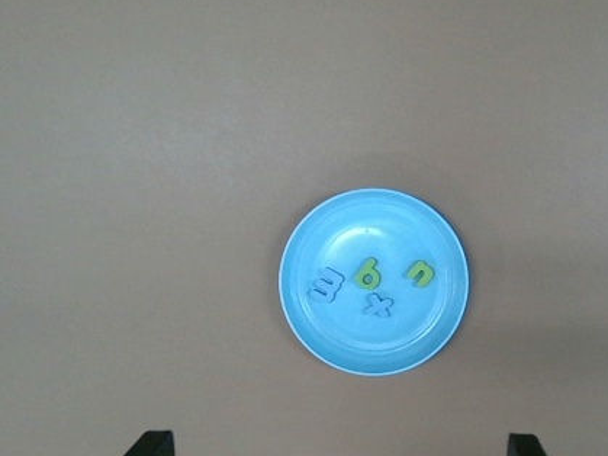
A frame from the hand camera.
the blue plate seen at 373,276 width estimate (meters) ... 0.199
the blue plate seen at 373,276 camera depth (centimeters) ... 60.9
